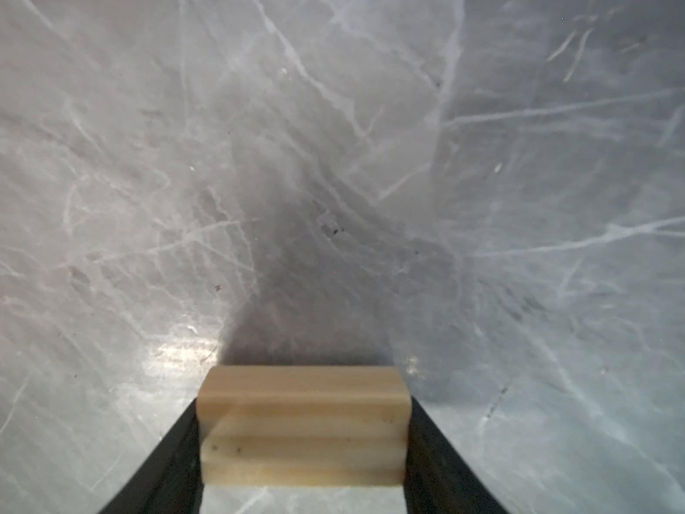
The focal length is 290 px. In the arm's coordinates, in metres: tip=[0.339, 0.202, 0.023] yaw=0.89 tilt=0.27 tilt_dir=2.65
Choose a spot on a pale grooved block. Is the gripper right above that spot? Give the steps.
Pale grooved block: pixel (305, 437)
Where the gripper would land: (300, 412)
Gap right in the image ≈ 0.002 m
Gap up in the image ≈ 0.003 m
Image right, in the arm's axes = (cos(yaw), sin(yaw)) = (cos(0.89), sin(0.89)) = (0.629, 0.777)
Image up, in the arm's axes = (-sin(yaw), cos(yaw)) = (-0.777, 0.629)
Move = gap right · image right + gap up · image up = 0.002 · (0.629, 0.777) + 0.003 · (-0.777, 0.629) = (-0.001, 0.003) m
Goal = tip + move = (0.339, 0.202) + (-0.001, 0.003) = (0.338, 0.205) m
Distance to move = √((-0.001)² + 0.003²) = 0.003 m
Lined up (within 0.02 m)? 0.003 < 0.02, so yes
